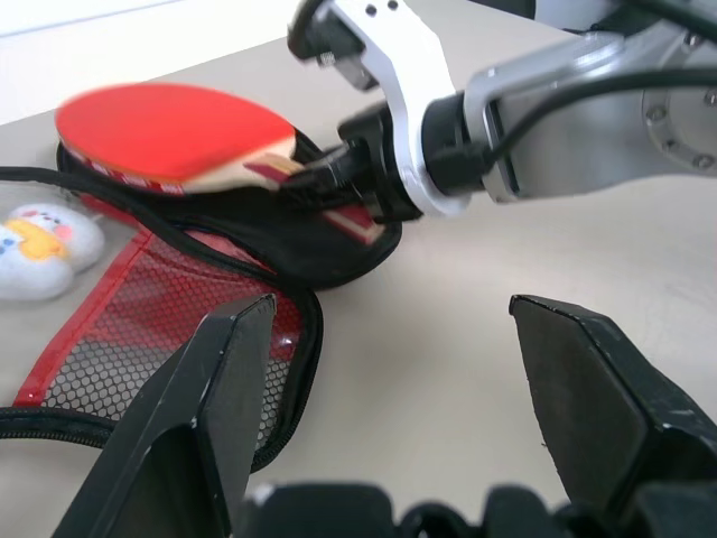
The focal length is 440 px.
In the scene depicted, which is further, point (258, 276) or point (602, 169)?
point (258, 276)

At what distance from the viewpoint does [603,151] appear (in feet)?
0.538

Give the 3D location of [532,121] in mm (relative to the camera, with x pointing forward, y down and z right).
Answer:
(165, -56, 65)

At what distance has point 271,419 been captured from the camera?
20.9 centimetres

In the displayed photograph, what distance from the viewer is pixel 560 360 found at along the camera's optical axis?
0.265 feet

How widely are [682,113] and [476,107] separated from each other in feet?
0.232

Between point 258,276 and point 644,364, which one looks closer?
point 644,364

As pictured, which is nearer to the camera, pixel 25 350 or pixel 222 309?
pixel 222 309

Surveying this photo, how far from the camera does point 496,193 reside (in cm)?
19.5

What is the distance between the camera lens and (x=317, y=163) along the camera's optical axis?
0.234m

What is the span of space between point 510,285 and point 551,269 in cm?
3.6

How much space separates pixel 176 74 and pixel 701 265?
0.504 metres

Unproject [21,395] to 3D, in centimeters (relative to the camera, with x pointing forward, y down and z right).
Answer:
(19.5, 5.5, -15.0)

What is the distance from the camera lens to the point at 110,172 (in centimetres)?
28.1

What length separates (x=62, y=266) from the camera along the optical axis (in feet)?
0.805

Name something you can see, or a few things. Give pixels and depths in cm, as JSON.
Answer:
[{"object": "case", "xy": [337, 240], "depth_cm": 28.3}]

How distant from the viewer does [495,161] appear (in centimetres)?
18.3
